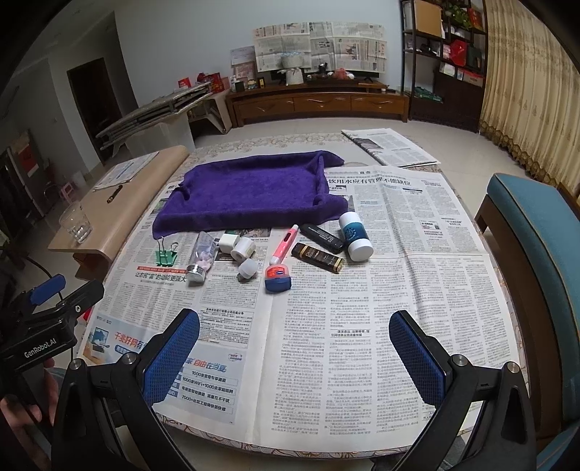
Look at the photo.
What's the depth of pixel column 389, row 415 in this frame in centimeters?
=> 18.1 cm
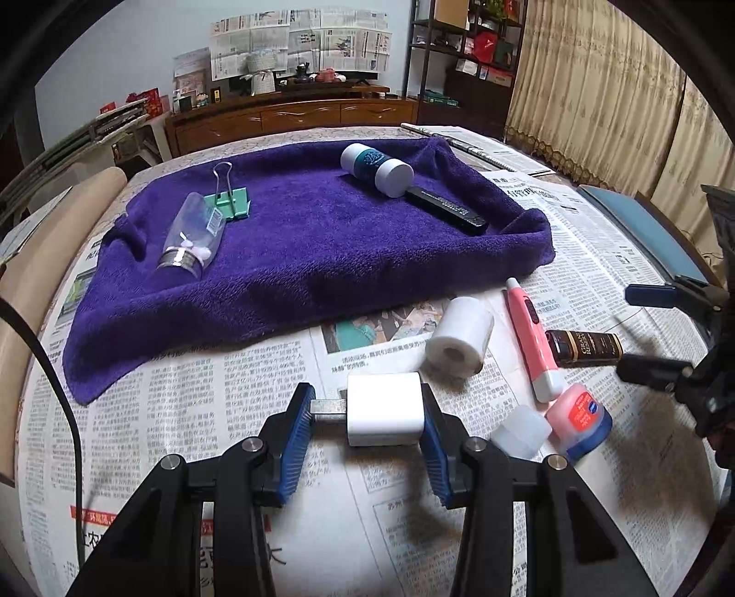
What's the depth of pixel column 186, row 514 in this frame in centimeters?
=> 5.0 cm
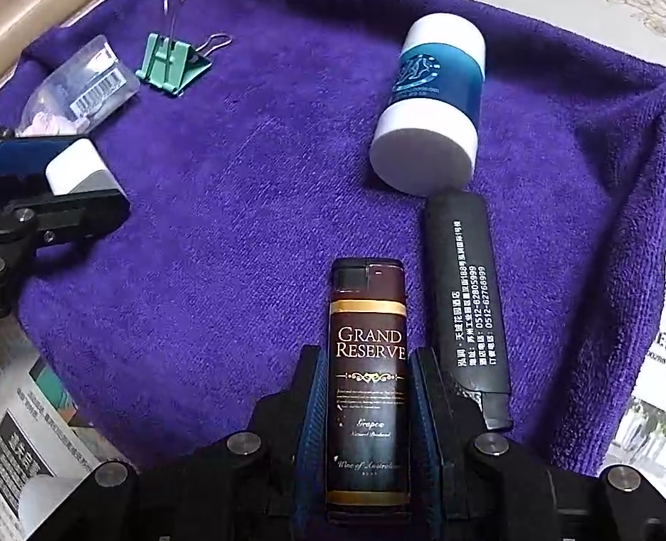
What's the depth of pixel column 383, row 399 in this frame in centimeters?
=> 11.2 cm
